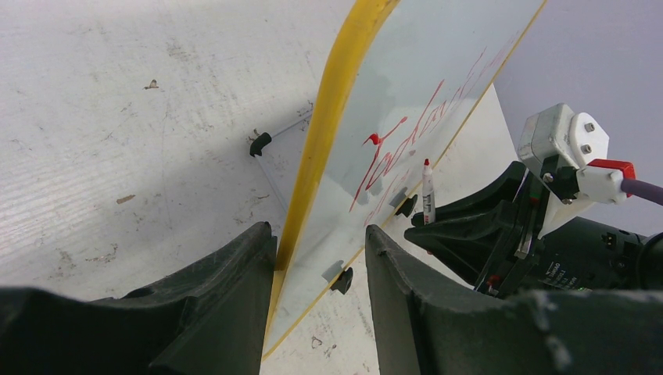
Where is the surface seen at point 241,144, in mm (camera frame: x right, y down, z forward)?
(-81, -43, 310)

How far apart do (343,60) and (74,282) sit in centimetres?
23.5

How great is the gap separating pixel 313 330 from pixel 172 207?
0.178 meters

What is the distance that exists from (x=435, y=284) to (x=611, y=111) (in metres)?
0.804

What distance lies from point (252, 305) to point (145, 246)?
177 mm

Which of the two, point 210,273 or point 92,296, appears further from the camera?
point 92,296

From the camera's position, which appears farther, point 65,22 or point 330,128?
point 65,22

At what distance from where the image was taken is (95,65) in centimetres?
24.3

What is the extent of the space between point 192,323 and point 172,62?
10.84 inches

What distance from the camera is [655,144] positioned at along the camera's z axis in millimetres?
634

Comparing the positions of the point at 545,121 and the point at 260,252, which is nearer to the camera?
the point at 260,252

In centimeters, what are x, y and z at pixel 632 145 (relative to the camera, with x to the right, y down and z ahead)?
(59.7, -9.1, 65.7)

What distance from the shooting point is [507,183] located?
25.7 centimetres

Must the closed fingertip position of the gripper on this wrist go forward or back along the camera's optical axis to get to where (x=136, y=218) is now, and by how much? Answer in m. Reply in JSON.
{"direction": "forward", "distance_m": 0.097}

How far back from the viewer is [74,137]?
0.229m

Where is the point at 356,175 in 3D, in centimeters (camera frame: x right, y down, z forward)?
(1.1, -0.7, 13.7)

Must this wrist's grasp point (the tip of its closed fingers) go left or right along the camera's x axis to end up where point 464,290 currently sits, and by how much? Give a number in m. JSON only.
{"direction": "right", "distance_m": 0.035}

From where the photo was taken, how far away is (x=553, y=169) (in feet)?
0.624

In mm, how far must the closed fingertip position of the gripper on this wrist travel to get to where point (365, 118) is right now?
61

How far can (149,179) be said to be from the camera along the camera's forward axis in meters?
0.256

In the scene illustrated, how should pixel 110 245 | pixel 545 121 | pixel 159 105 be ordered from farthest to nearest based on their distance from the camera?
pixel 159 105
pixel 110 245
pixel 545 121

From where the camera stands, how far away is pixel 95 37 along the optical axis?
246mm

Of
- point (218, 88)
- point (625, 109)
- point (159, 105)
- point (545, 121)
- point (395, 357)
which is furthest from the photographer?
point (625, 109)

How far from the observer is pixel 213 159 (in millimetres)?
291

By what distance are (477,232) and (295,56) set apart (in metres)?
0.258

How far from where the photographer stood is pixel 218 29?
1.024 ft

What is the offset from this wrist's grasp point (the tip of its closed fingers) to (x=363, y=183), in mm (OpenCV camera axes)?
(21, -21, 10)
